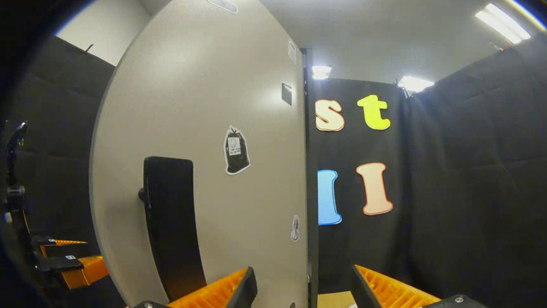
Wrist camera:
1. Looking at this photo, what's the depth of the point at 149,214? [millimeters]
99 millimeters.
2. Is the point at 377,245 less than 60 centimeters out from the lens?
No
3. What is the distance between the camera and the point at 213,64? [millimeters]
171 millimeters from the camera.
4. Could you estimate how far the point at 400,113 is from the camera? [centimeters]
About 111.0 centimeters.
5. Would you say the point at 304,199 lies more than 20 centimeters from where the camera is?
Yes
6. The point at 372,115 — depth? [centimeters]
Roughly 112.4 centimeters.
